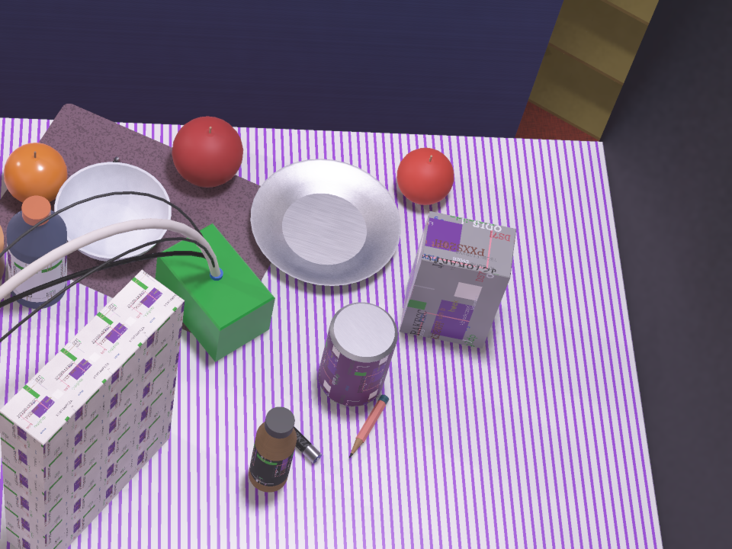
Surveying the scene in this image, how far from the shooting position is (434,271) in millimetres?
1970

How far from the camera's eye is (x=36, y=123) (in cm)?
216.8

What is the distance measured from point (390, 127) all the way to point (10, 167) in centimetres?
83.1

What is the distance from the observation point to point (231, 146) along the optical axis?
6.910 ft

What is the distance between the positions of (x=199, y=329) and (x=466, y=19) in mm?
751

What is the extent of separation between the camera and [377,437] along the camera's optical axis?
2012mm

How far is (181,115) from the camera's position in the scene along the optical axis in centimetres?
270.9

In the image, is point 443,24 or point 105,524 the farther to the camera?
point 443,24

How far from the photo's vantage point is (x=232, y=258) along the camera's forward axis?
2.020m

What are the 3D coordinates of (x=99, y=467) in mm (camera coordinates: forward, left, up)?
(1818, 265, -191)

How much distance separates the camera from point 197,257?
6.609 ft

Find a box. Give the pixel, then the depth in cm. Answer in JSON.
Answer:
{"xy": [457, 279], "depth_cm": 197.7}

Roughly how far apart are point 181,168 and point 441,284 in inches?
13.63

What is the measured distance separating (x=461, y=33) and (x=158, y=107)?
1.521 ft

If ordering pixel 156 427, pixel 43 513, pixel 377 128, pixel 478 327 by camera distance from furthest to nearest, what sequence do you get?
1. pixel 377 128
2. pixel 478 327
3. pixel 156 427
4. pixel 43 513

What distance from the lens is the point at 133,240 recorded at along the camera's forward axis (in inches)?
82.50

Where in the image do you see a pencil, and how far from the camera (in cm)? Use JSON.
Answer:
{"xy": [370, 422], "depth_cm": 200.9}

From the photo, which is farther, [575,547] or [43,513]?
[575,547]

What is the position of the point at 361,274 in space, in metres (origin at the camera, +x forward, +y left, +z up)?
(2.098, 0.005, 0.000)
